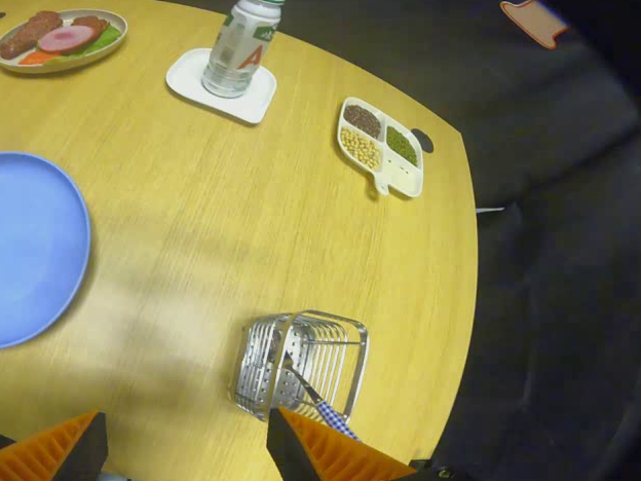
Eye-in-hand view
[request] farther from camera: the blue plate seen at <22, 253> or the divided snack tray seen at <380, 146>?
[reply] It would be the divided snack tray.
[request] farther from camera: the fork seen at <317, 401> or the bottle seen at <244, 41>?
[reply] It would be the bottle.
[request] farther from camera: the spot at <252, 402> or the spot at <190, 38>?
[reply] It would be the spot at <190, 38>.
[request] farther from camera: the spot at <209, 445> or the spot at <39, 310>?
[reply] It would be the spot at <209, 445>.
